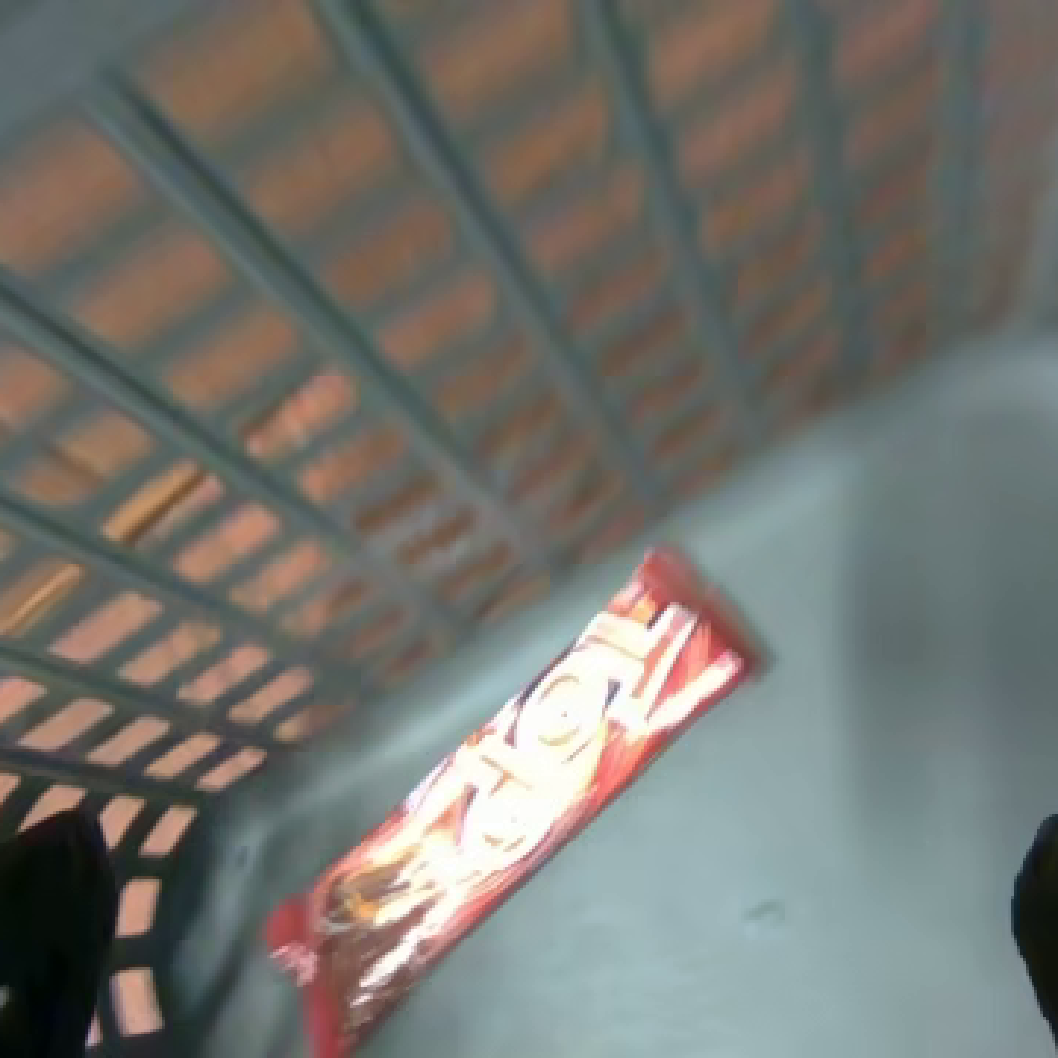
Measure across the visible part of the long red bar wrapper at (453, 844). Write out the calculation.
True span ≈ 17.8 cm
Opposite edges: (300, 990), (714, 598)
Span in the image = √((714 − 300)² + (990 − 598)²) = 570 px
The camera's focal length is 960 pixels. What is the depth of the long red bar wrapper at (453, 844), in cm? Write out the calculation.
Depth = focal length × true span ÷ span in the image = 960 × 17.8 ÷ 570 = 30.0 cm
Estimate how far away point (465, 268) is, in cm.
19.0
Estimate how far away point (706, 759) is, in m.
0.288
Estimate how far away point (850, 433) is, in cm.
30.5
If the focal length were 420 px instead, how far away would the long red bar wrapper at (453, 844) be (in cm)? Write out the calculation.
Depth = focal length × true span ÷ span in the image = 420 × 17.8 ÷ 570 = 13.1 cm
